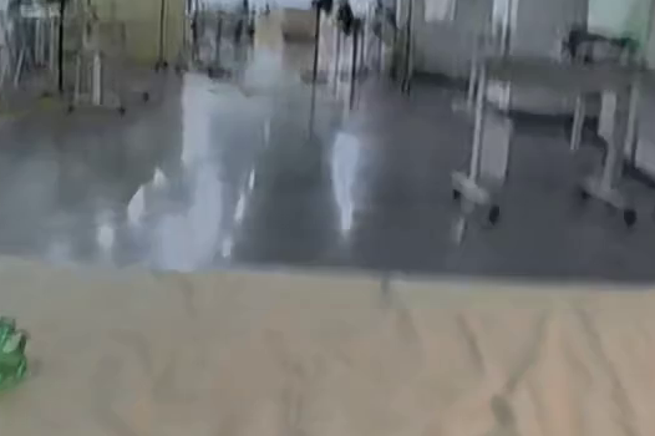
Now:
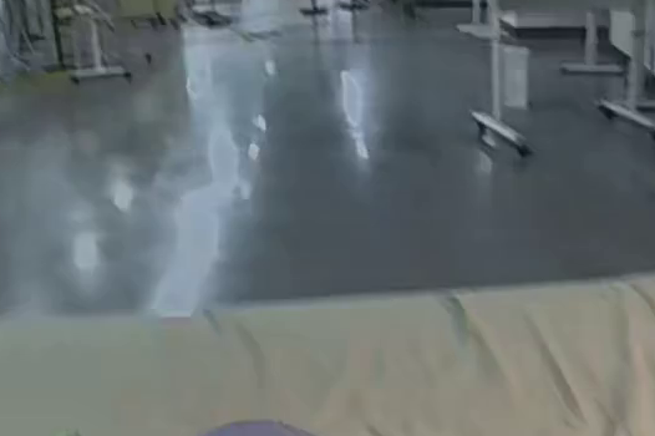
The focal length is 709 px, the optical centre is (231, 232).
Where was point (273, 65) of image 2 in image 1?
[270, 126]
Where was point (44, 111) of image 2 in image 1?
[38, 132]
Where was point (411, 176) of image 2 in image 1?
[384, 228]
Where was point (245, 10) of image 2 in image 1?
[249, 69]
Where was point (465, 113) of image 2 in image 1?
[444, 178]
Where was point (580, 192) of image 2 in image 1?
[544, 259]
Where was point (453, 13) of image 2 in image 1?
[449, 92]
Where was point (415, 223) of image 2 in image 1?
[378, 268]
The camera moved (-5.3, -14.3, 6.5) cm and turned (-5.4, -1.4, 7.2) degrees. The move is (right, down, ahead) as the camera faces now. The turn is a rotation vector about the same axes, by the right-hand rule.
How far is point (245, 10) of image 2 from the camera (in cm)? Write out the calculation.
Same point in image 1: (249, 69)
Lens distortion: too large to triangulate
Estimated depth: about 640.7 cm
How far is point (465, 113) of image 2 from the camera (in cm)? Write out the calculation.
Same point in image 1: (444, 178)
Lens distortion: too large to triangulate
Estimated depth: about 352.9 cm
